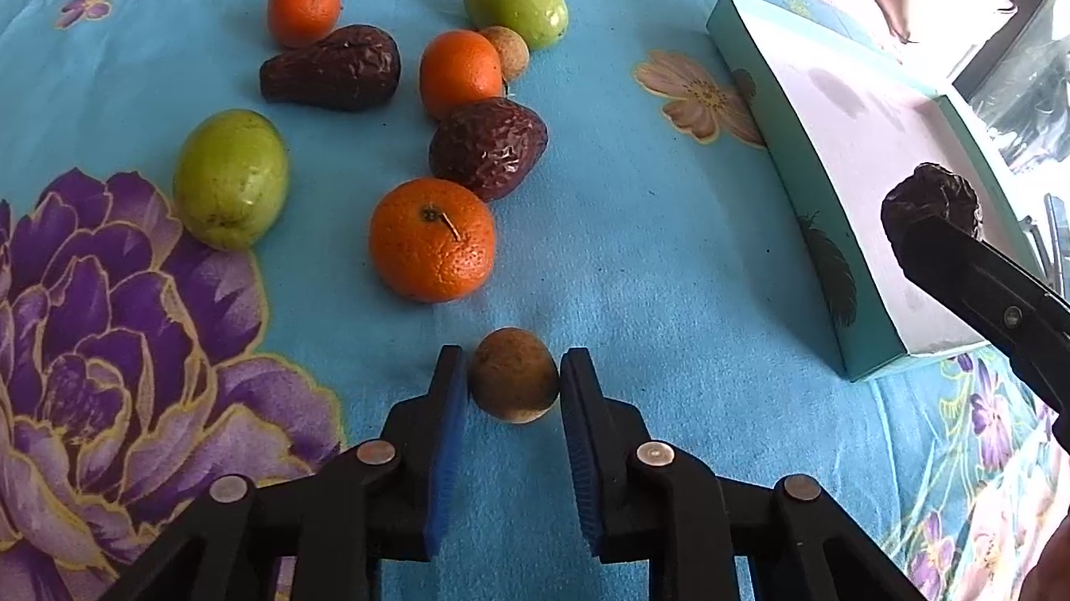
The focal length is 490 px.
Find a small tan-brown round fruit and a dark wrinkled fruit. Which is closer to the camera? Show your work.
Small tan-brown round fruit: pixel (511, 366), depth ≈ 12.0 cm
Dark wrinkled fruit: pixel (352, 67), depth ≈ 16.5 cm
Compare the depths: 12.0 < 16.5
Closer to the camera: small tan-brown round fruit
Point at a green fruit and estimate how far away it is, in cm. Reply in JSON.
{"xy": [232, 164], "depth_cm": 12.0}
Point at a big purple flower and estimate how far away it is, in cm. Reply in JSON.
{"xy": [104, 380], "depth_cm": 9.9}
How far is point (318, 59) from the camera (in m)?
0.163
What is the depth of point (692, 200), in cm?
19.0
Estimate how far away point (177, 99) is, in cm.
16.1
